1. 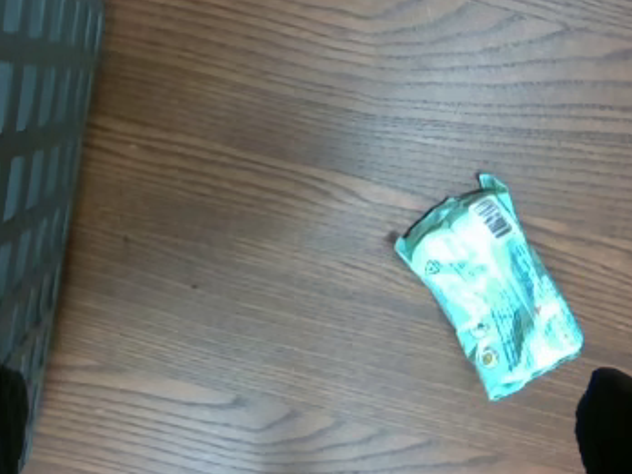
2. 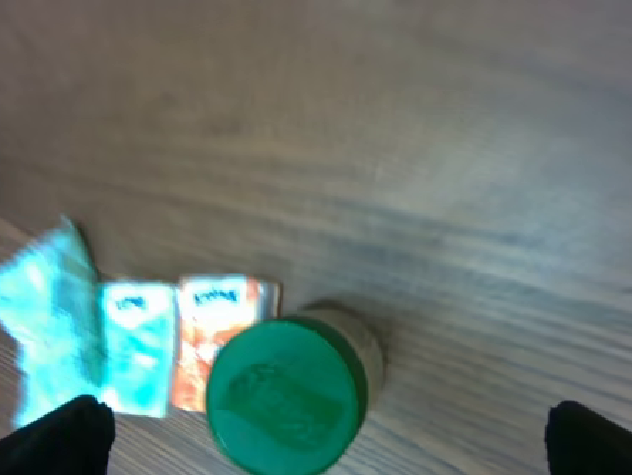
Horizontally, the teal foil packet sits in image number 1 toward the right.
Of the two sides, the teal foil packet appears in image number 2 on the left.
